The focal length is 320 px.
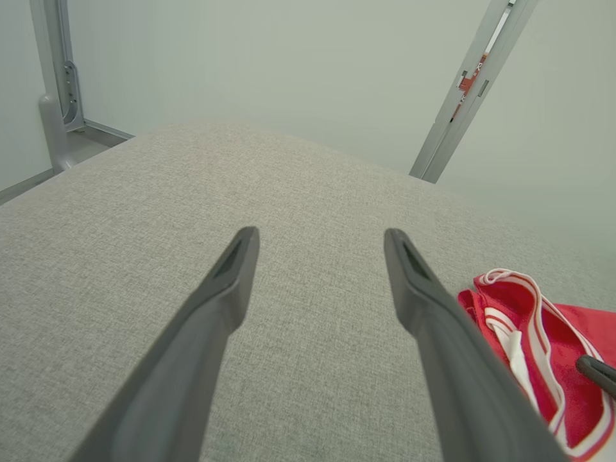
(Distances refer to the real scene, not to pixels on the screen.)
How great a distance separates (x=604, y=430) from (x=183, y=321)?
0.24m

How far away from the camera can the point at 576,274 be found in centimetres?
34.5

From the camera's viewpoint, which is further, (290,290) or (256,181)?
(256,181)

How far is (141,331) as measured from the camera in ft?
0.63

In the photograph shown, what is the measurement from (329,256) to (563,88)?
2.216ft

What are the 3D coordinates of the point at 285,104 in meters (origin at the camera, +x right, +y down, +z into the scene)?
(-0.056, -0.314, 0.766)

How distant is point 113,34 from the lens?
2.533 ft

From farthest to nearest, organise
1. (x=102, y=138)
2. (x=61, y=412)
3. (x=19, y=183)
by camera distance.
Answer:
(x=102, y=138) > (x=19, y=183) > (x=61, y=412)

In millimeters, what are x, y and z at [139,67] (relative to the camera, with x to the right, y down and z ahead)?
(-447, -434, 806)

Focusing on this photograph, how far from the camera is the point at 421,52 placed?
633 mm

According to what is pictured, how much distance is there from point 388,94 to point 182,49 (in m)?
0.52

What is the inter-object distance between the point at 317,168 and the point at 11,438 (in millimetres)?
350

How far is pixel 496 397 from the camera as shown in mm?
57

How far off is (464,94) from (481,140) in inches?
4.53

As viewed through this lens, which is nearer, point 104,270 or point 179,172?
point 104,270

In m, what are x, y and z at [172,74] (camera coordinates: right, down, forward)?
(-0.352, -0.408, 0.792)

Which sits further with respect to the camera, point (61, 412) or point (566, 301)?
point (566, 301)

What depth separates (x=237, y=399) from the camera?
0.18m

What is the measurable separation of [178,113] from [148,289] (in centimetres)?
77.5

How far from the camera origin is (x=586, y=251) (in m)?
0.41

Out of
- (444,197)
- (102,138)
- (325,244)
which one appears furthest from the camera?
(102,138)

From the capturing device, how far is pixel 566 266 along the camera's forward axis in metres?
0.35

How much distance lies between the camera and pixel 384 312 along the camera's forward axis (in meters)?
0.24
